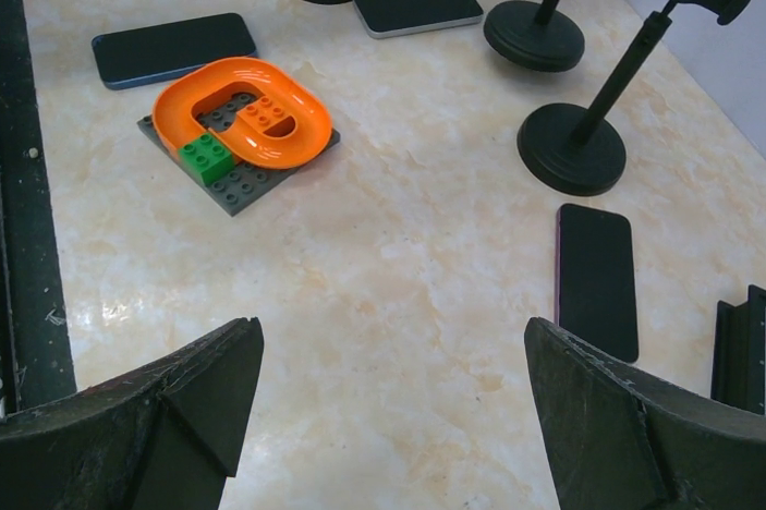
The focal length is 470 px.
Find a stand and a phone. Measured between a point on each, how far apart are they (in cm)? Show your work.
Stand: pixel (532, 33), depth ≈ 48.6 cm
Phone: pixel (146, 55), depth ≈ 45.2 cm
Gap across the image ≈ 38.4 cm
Depth gap = 48.6 − 45.2 = 3.4 cm
Straight-line distance = √(gap across the image² + depth gap²) = √(38.4² + 3.4²) = 38.6 cm
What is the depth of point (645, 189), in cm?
48.2
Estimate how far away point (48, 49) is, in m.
0.447
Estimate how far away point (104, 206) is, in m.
0.382
